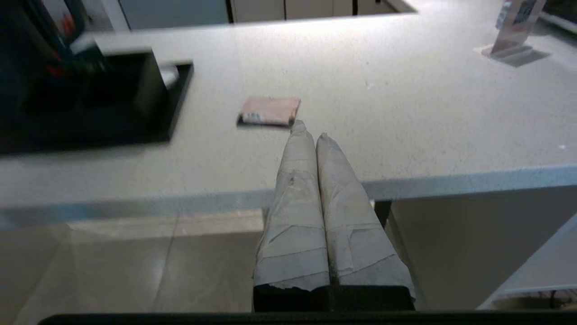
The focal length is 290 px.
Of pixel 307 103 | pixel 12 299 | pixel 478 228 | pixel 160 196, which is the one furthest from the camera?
pixel 12 299

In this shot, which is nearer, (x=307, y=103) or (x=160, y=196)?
(x=160, y=196)

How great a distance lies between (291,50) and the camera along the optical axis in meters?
0.580

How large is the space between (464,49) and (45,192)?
2.389 ft

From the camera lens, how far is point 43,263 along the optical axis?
119.2 cm

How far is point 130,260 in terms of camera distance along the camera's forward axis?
1.199m

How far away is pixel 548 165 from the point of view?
35.1cm

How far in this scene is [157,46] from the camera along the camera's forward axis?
62.4 centimetres

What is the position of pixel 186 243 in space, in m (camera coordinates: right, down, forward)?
(-0.451, 0.343, 1.245)

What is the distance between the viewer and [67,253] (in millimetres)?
1238

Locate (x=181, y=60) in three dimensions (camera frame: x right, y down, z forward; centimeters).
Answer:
(-21.5, -20.3, 56.7)

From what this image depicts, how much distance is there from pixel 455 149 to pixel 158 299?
3.750ft

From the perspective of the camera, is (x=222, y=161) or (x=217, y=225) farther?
(x=217, y=225)

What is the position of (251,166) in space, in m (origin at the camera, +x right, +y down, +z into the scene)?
(-0.049, 0.003, 0.361)

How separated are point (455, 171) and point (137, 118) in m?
0.417

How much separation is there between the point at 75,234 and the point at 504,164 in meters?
1.606

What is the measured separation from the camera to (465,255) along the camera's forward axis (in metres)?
0.759

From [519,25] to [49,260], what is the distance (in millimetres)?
1743

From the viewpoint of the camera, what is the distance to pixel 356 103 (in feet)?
1.455

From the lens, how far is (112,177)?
0.357 metres

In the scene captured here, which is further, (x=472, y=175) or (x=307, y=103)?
(x=307, y=103)

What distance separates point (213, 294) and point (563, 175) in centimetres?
109.1

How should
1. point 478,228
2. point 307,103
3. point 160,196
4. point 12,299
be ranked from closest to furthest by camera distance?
point 160,196 → point 307,103 → point 478,228 → point 12,299
